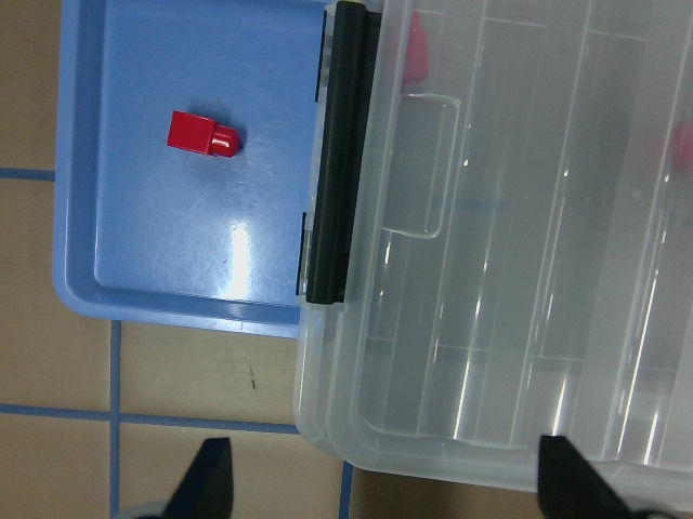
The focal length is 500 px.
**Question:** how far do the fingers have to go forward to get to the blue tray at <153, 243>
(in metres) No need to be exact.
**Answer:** 0.32

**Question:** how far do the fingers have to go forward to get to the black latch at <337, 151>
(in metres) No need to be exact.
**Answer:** 0.15

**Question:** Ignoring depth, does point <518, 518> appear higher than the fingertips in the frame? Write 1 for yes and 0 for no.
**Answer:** 0

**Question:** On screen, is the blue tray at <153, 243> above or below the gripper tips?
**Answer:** above

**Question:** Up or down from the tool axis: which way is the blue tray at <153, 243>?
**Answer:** up

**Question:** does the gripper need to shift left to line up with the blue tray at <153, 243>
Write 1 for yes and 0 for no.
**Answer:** 1

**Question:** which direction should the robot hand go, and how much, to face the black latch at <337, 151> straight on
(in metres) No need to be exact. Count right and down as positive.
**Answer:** (-0.02, -0.11)

